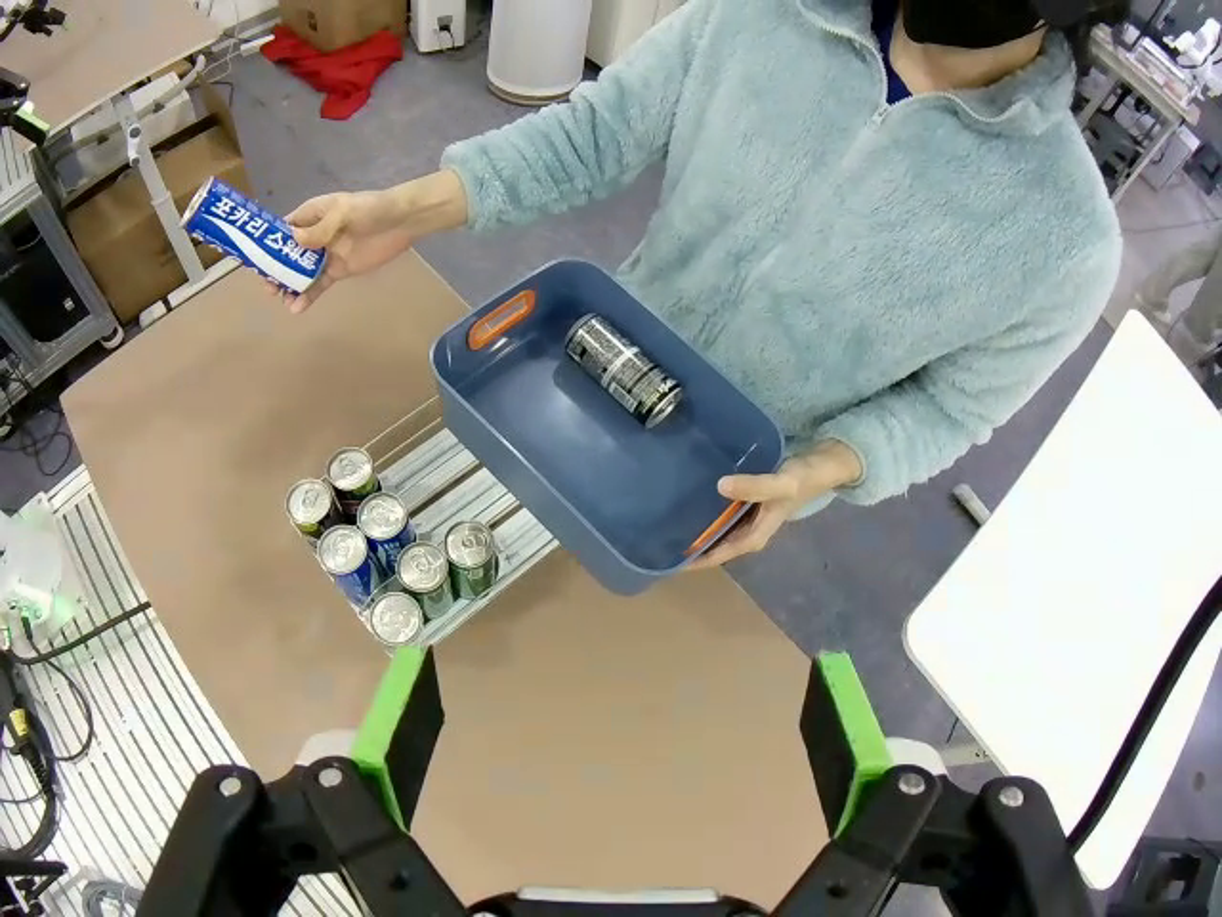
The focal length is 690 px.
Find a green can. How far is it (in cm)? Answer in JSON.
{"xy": [468, 539], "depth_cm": 67.4}
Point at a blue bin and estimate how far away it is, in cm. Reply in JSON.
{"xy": [625, 495], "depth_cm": 63.1}
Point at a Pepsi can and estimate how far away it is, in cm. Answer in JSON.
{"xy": [384, 520], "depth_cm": 66.7}
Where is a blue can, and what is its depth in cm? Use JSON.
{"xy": [287, 262], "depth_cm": 54.9}
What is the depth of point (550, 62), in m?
2.290
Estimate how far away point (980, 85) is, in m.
0.444
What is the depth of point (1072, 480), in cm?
101.4
